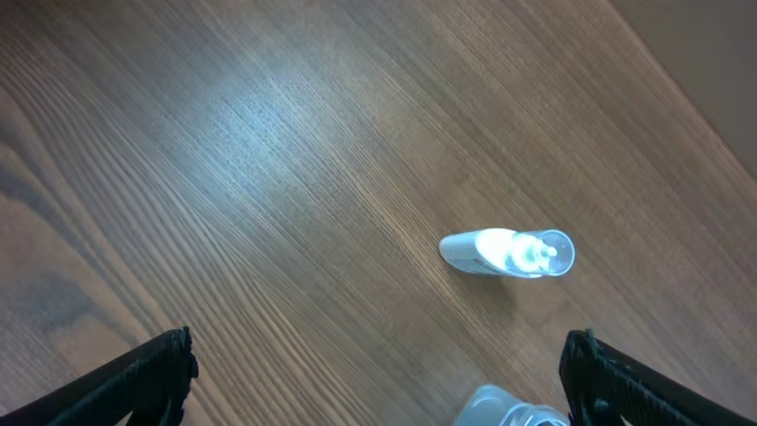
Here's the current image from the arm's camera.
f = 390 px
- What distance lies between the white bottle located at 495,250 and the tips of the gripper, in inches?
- approximately 8.1 inches
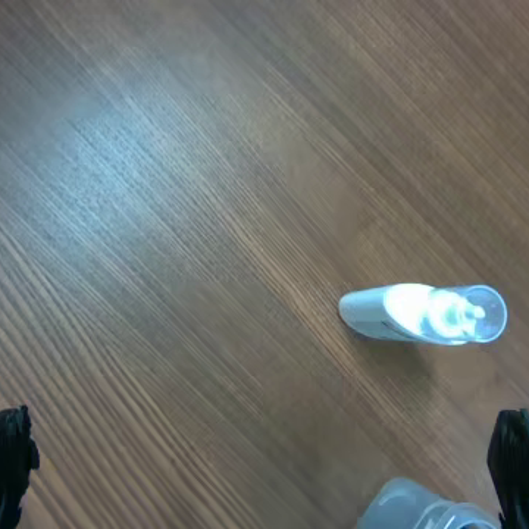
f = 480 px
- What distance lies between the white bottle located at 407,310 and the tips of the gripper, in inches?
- approximately 8.1 inches
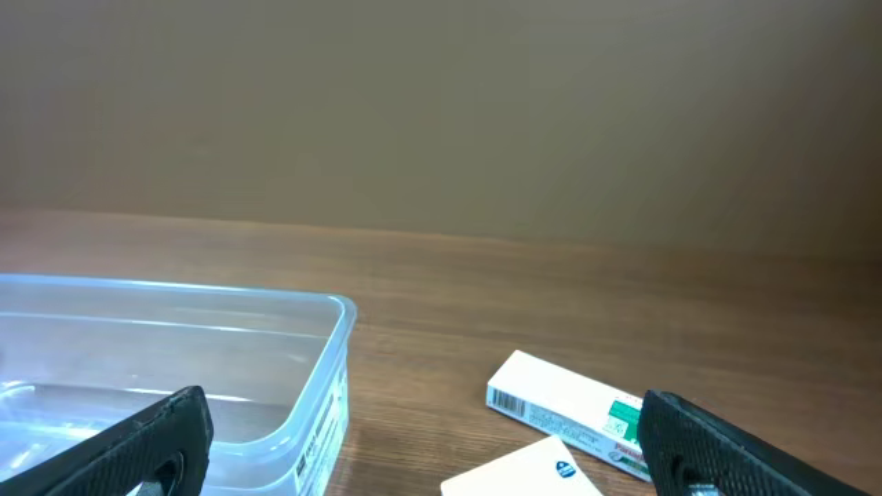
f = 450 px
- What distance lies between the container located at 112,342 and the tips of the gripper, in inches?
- approximately 13.4 inches
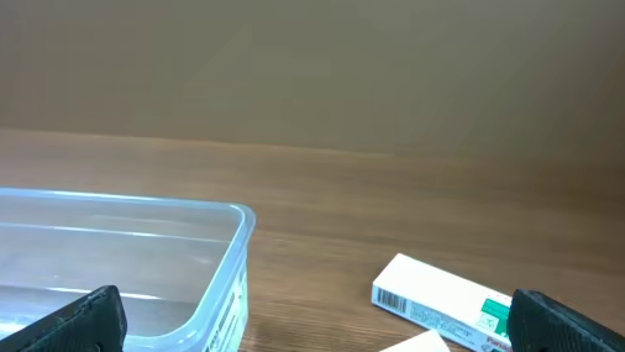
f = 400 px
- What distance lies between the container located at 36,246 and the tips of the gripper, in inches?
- approximately 13.4 inches
